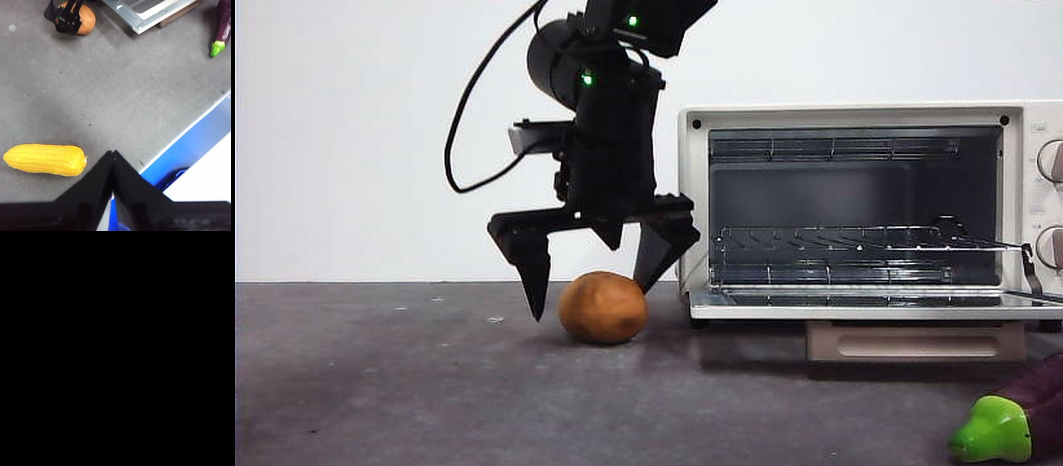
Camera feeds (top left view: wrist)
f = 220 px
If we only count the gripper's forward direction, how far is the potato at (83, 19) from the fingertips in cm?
Roughly 40.2 centimetres.
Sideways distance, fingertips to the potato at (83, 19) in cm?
Best guess: 6.2 centimetres left.
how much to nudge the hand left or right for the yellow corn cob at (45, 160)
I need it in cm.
10.4 centimetres left, roughly.
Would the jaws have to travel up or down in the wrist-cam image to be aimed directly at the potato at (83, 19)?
Shift up, then it points at the potato at (83, 19).
